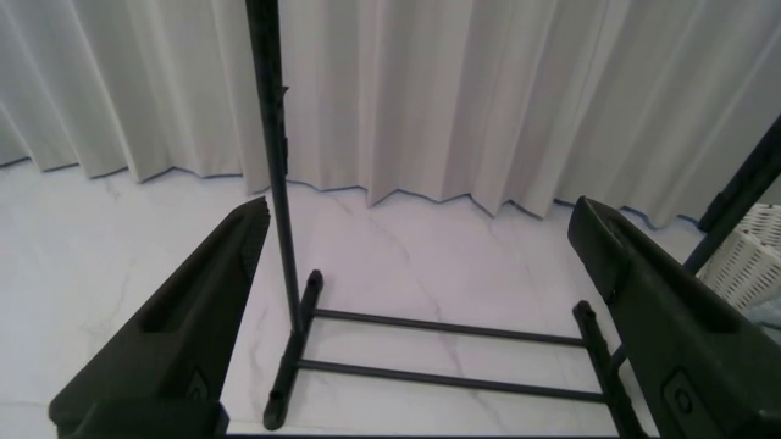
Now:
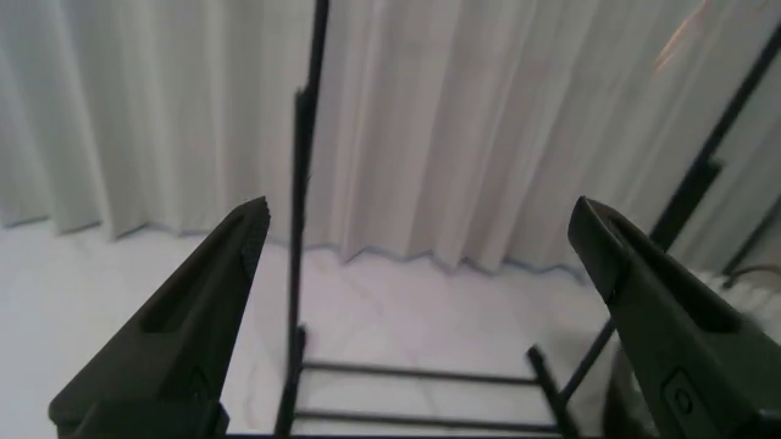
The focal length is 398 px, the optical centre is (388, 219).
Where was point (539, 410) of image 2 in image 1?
[584, 374]
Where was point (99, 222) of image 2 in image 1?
[126, 167]
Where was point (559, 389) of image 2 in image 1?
[611, 351]
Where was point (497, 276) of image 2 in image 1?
[546, 220]
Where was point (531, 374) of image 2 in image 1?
[576, 334]
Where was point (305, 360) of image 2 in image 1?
[318, 307]
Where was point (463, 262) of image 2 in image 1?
[507, 205]
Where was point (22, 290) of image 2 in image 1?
[52, 233]
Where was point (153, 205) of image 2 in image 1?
[174, 149]
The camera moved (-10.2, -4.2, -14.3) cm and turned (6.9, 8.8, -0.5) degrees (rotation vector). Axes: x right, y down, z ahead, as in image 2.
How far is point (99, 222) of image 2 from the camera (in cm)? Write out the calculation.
In image 1: (126, 167)
Lens distortion: small
Without the rotation = (126, 167) rotated by (-6.9, -8.8, 0.5) degrees = (31, 209)
Disparity in x = 31 - 99 = -68 px
Pixels from centre = 31 - 388 = -357 px
Depth = (focal length · move right - pixels from centre · move ahead) / disparity = (398 · (-10.2) - (-357) · (-14.3)) / (-68) = (-4059.6 - 5105.1) / (-68) = -9164.7 / (-68) = 134.8 cm
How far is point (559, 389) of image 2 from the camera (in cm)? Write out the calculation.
In image 1: (611, 351)
Lens distortion: small
Without the rotation = (611, 351) rotated by (-6.9, -8.8, 0.5) degrees = (543, 397)
Disparity in x = 543 - 559 = -16 px
Pixels from centre = 543 - 388 = 155 px
Depth = (focal length · move right - pixels from centre · move ahead) / disparity = (398 · (-10.2) - 155 · (-14.3)) / (-16) = (-4059.6 - (-2216.5)) / (-16) = -1843.1 / (-16) = 115.2 cm
